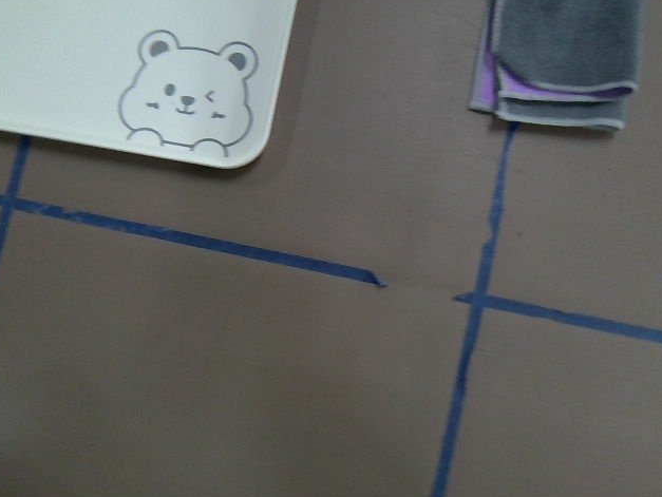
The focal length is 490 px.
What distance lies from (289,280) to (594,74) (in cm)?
29.0

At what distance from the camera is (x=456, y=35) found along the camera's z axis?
0.41 meters

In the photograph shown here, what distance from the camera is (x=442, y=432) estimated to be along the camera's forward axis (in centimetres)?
38.0

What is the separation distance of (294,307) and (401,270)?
0.09 meters

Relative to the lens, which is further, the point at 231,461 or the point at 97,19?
the point at 97,19

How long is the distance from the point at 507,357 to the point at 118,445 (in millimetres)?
315

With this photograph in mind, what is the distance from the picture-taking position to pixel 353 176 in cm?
39.9

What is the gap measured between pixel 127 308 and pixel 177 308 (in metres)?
0.04

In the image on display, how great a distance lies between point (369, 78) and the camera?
406 millimetres

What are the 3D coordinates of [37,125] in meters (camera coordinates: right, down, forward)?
(-0.248, -0.104, 0.411)

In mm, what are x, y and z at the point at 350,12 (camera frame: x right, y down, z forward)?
(16, -199, 410)

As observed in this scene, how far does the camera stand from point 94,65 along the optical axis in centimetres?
41.4

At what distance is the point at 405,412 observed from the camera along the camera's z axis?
1.255 feet

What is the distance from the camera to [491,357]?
384mm

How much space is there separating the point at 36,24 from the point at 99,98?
0.297ft

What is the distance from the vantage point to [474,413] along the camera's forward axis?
1.249 ft

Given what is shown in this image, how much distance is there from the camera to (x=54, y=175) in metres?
0.41

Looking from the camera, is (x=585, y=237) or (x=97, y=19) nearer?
(x=585, y=237)

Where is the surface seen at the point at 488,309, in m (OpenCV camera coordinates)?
(0.124, 0.048, 0.387)

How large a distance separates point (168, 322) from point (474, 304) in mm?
246
